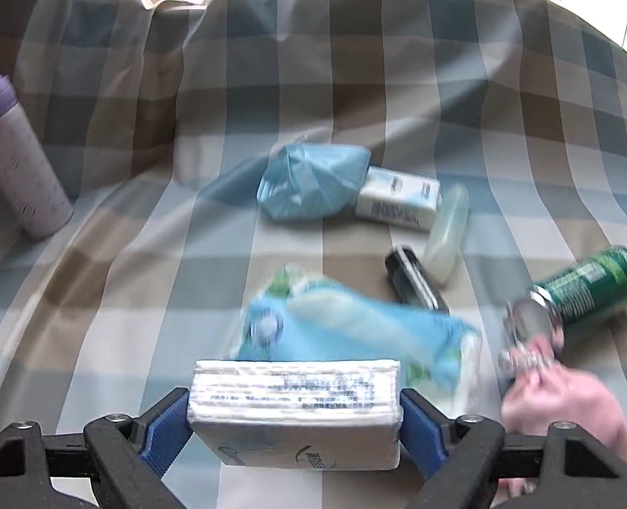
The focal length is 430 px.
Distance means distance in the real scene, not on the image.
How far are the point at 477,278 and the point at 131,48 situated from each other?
441 mm

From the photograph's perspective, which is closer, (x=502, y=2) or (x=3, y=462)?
(x=3, y=462)

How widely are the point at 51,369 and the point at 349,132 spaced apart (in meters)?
0.376

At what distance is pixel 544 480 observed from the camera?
0.065 metres

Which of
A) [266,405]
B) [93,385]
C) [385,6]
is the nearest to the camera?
[266,405]

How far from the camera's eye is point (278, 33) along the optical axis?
452mm

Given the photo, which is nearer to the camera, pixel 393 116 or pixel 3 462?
pixel 3 462

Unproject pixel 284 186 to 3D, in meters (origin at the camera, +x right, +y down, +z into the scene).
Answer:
(-0.026, -0.062, 0.384)

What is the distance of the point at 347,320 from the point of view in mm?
240

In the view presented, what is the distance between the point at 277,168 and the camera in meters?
0.403

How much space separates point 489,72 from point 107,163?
0.461 m

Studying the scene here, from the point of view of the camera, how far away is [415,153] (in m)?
0.446

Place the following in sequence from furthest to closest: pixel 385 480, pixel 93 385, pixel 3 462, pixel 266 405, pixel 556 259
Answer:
1. pixel 556 259
2. pixel 93 385
3. pixel 385 480
4. pixel 266 405
5. pixel 3 462

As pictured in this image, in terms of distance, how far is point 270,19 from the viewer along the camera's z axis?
0.449 m

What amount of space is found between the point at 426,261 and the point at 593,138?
35.4 cm

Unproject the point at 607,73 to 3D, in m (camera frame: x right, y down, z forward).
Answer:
(0.425, -0.275, 0.474)

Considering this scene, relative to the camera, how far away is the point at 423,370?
0.222 m

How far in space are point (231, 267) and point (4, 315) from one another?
0.721 feet

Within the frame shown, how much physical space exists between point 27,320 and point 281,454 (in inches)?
11.11

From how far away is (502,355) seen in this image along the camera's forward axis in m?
0.286

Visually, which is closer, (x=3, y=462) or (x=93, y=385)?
(x=3, y=462)

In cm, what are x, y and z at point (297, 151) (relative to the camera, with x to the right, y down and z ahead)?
(-1.5, -9.5, 38.9)

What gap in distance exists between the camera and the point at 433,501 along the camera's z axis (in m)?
0.060
